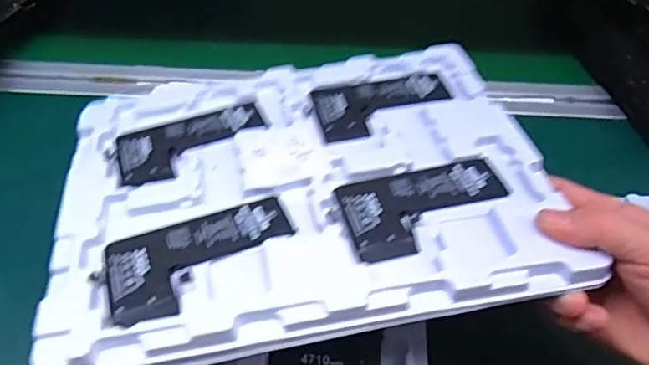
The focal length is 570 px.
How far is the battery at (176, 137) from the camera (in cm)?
36.3
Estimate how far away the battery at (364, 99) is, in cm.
39.0
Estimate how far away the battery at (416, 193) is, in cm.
31.7
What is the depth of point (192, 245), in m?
0.287
